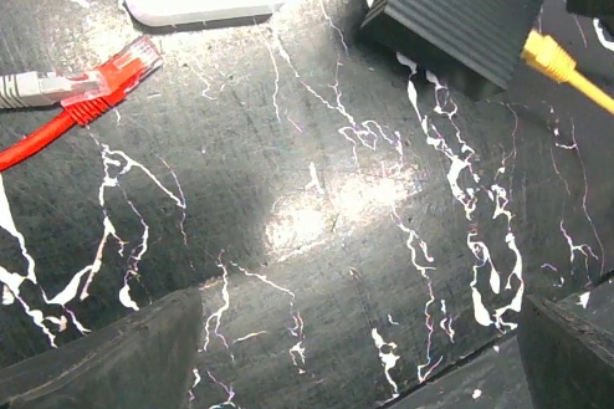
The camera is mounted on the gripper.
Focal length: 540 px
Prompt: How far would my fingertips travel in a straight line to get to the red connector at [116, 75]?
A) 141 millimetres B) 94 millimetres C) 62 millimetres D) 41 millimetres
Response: A) 141 millimetres

